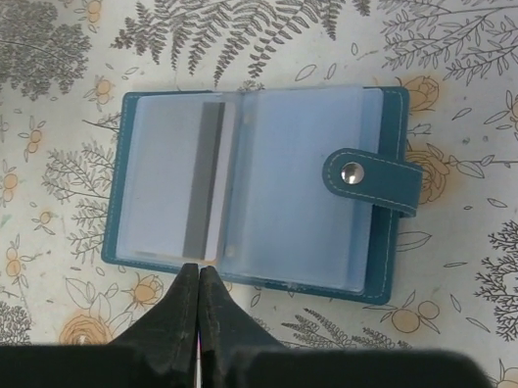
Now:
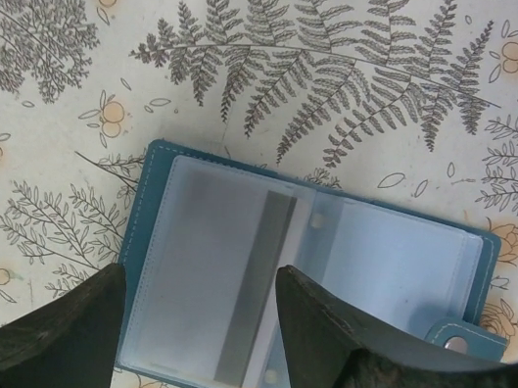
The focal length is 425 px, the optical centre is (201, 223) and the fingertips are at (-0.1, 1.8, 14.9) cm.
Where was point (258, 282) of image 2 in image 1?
[204, 172]
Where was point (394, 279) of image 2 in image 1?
[309, 142]
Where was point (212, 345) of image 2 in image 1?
[178, 228]
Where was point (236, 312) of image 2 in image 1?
[192, 198]
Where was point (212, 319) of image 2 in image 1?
[176, 208]
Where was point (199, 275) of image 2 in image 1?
[163, 178]
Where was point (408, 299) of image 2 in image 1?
[323, 153]
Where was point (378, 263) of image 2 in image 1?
[294, 132]
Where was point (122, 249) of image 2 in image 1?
[114, 176]
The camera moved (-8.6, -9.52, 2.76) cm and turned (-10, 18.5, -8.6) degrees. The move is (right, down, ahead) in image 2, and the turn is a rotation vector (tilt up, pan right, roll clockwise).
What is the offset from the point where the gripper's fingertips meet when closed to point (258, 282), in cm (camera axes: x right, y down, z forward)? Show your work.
In image 1: (204, 172)
Lens distortion: small
Corrected for the turn = (204, 172) rotated by (10, -18.5, 8.6) degrees = (74, 80)
Parallax in y = 80 − 282 = -202 px
Pixels from centre = 80 − 223 = -143 px
Depth = (focal length × move down − pixels from centre × move ahead) / parallax = (425 × (-9.52) − (-143) × 2.76) / (-202) = (-4046 − (-394.68)) / (-202) = -3651.32 / (-202) = 18.1 cm
Right of the camera = (x − centre x) × depth / focal length = (258 − 201) × 18.1 / 425 = 2.4 cm
Down from the camera = (y − centre y) × depth / focal length = (282 − 223) × 18.1 / 425 = 2.5 cm
From the fingertips = (right, down, depth) − fingertips = (2.4, 2.5, 18.1) − (-0.1, 1.8, 14.9) = (2.5, 0.7, 3.2) cm
Between the fingers? no
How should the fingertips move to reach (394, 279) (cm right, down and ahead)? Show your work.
In image 1: (309, 142)
Lens distortion: small
Corrected for the turn = (309, 142) rotated by (10, -18.5, 8.6) degrees = (188, 73)
Parallax in x = 188 − 394 = -206 px
Pixels from centre = 188 − 201 = -13 px
Depth = (focal length × move right − pixels from centre × move ahead) / parallax = (425 × (-8.6) − (-13) × 2.76) / (-206) = (-3655 − (-35.88)) / (-206) = -3619.12 / (-206) = 17.6 cm
Right of the camera = (x − centre x) × depth / focal length = (394 − 201) × 17.6 / 425 = 8.0 cm
Down from the camera = (y − centre y) × depth / focal length = (279 − 223) × 17.6 / 425 = 2.3 cm
From the fingertips = (right, down, depth) − fingertips = (8.0, 2.3, 17.6) − (-0.1, 1.8, 14.9) = (8.1, 0.5, 2.7) cm
Between the fingers? no
